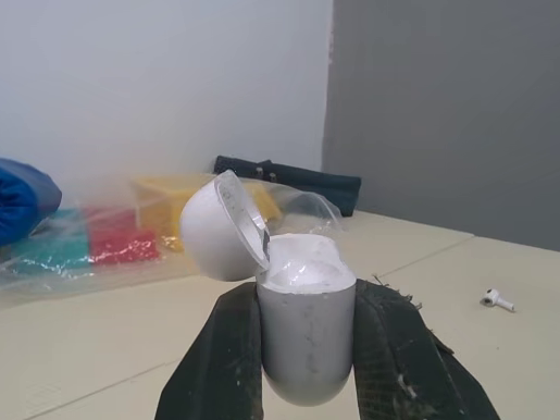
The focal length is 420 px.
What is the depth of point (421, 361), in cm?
6.5
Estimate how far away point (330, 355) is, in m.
0.083
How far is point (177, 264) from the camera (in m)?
0.458
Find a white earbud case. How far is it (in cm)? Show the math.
Position in the image: (302, 330)
Endpoints: (216, 177), (345, 380)
Span in the image = √((345 − 216)² + (380 − 177)²) = 241 px
Physical span ≈ 4.9 cm
Distance from the camera = focal length × physical span ÷ span in the image = 420 × 4.9 ÷ 241 = 8.5 cm
